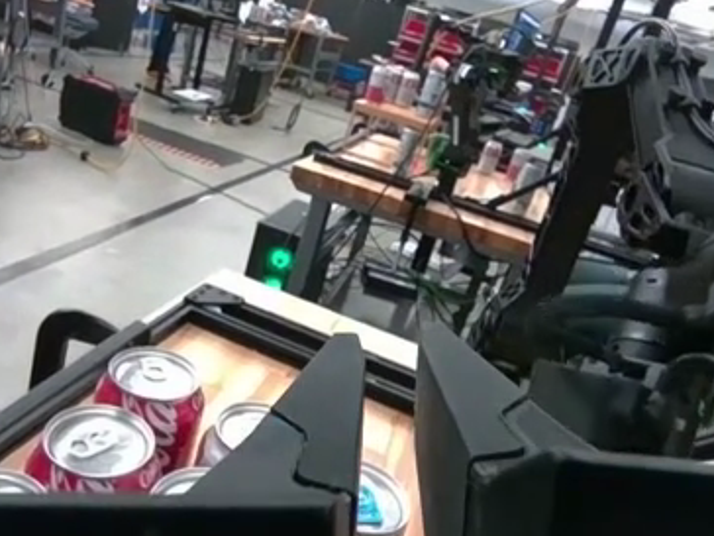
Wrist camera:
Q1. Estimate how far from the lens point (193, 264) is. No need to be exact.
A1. The range from the camera to point (193, 264) is 3.0 m.

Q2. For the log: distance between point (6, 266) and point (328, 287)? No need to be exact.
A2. The real-world distance between point (6, 266) and point (328, 287) is approximately 1.4 m.

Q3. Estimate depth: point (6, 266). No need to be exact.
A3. Point (6, 266) is at a depth of 2.5 m.

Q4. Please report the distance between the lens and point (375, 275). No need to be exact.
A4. Measured from the camera, point (375, 275) is 2.8 m away.

